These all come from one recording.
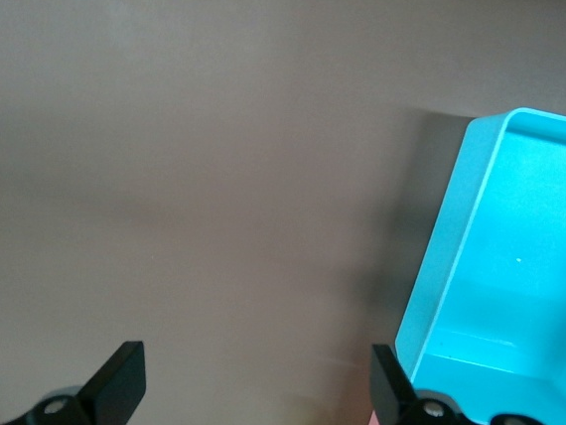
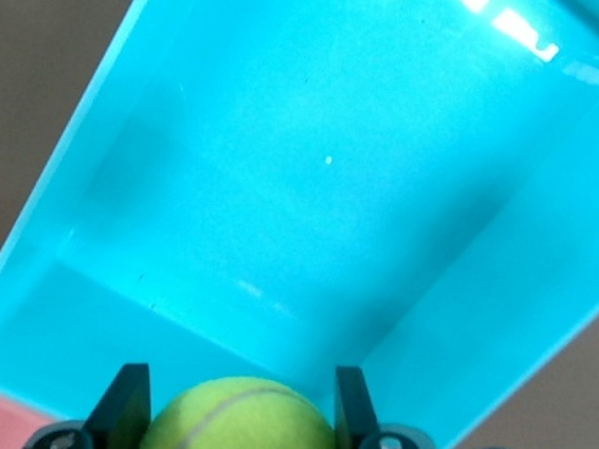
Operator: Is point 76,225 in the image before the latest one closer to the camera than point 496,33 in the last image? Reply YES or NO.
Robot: NO
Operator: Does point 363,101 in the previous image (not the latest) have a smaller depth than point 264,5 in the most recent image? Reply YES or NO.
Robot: NO
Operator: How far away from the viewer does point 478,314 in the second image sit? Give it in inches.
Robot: 12.7 inches
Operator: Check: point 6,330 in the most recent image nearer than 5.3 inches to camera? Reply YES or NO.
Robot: NO
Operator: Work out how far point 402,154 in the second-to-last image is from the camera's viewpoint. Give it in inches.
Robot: 17.3 inches
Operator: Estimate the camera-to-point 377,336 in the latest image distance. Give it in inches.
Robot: 15.4 inches
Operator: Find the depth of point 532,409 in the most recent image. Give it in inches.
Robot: 17.0 inches
